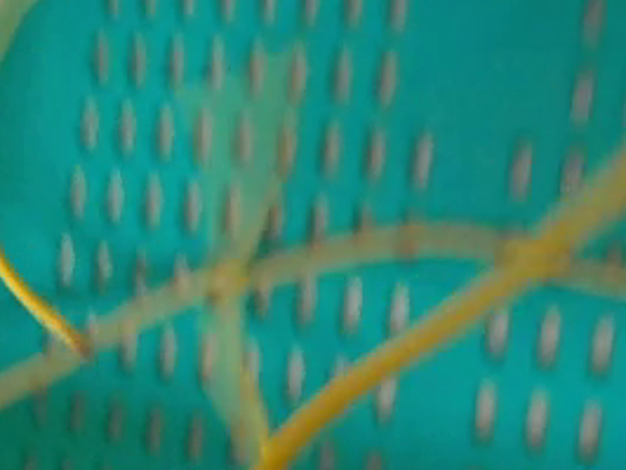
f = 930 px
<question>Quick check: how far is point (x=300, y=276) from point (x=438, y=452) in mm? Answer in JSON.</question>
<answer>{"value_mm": 42}</answer>
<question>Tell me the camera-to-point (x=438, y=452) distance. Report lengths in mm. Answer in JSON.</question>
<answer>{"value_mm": 173}</answer>
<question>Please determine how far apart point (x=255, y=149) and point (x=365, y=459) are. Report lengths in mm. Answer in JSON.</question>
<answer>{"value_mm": 64}</answer>
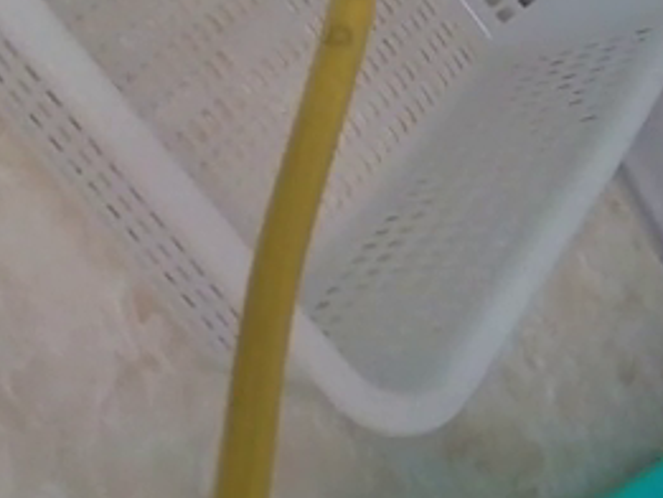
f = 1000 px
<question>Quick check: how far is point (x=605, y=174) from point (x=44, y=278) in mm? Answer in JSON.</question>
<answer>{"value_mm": 223}</answer>
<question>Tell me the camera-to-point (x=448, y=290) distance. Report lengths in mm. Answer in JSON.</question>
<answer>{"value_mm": 373}</answer>
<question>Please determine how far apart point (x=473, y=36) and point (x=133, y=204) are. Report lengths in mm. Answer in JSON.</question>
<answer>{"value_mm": 285}</answer>
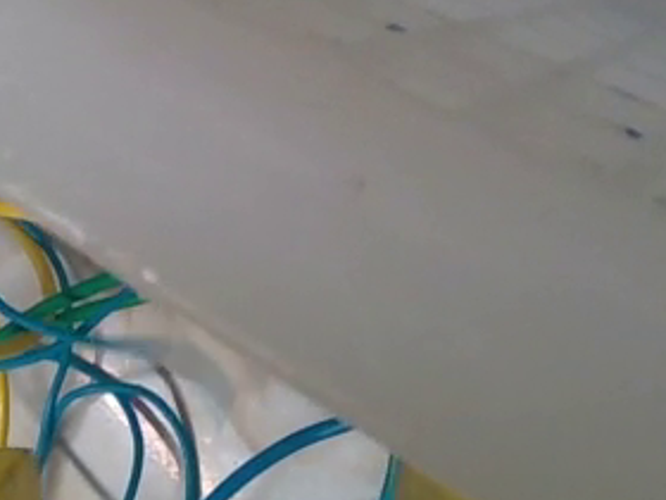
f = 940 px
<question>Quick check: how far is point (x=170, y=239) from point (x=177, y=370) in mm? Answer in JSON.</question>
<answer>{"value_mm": 125}</answer>
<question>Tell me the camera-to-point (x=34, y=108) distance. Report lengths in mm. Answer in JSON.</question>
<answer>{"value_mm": 62}</answer>
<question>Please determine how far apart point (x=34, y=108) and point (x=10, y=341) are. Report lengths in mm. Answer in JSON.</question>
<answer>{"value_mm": 131}</answer>
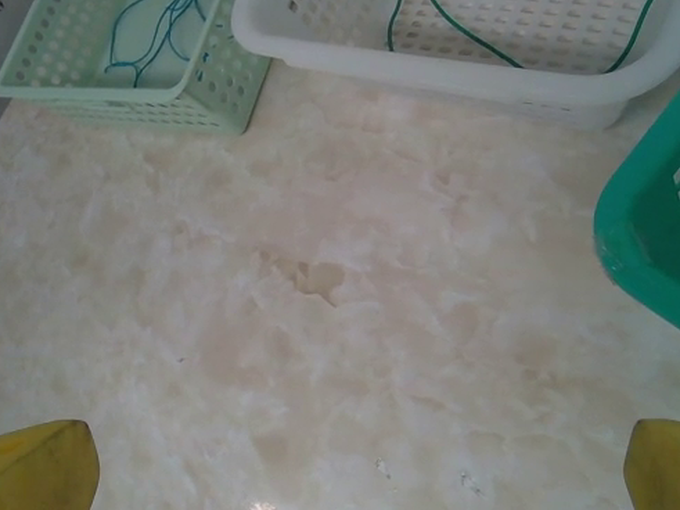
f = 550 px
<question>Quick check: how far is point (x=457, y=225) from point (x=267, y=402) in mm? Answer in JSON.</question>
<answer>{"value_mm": 172}</answer>
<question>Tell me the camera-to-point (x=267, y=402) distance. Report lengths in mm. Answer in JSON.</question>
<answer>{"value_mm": 369}</answer>
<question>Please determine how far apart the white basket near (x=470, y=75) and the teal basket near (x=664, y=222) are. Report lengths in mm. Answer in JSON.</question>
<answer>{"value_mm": 106}</answer>
